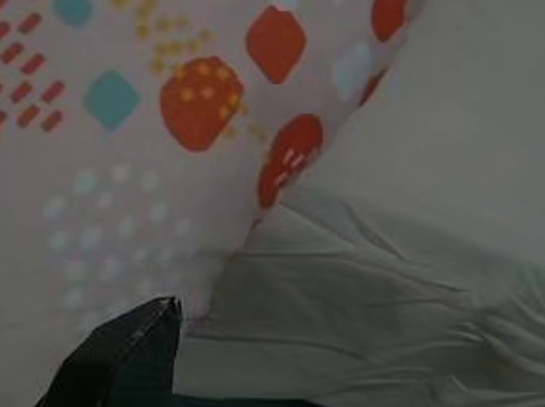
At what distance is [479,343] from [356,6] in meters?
0.266

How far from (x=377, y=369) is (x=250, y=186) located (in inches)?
10.54

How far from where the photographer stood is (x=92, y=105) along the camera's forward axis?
0.872 feet

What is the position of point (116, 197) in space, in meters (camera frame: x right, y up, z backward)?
(-0.054, 0.002, -0.268)

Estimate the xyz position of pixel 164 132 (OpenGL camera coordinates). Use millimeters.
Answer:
(-39, 26, -280)

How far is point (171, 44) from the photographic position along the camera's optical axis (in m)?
0.284

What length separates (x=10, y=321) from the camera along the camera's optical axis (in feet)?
0.818

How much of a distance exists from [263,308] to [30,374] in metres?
0.248

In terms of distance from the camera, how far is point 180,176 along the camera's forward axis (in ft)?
0.934

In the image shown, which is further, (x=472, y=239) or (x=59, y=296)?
(x=472, y=239)

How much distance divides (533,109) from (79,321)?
403mm

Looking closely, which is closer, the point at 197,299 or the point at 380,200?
the point at 197,299

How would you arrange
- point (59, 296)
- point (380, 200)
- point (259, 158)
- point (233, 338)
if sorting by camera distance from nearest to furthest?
point (59, 296) < point (259, 158) < point (380, 200) < point (233, 338)

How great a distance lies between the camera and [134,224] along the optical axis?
274mm

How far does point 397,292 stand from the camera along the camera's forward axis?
46.1 cm

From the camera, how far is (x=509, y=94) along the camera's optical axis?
1.782 feet

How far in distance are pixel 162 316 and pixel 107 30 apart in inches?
7.29

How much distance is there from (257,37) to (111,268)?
4.34 inches

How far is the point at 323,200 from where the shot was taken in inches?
16.81

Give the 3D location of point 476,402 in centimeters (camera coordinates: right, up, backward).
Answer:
(15.8, -15.5, -56.1)

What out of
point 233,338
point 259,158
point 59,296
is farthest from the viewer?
point 233,338

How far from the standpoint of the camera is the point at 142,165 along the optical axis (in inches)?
10.79

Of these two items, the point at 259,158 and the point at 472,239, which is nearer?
the point at 259,158
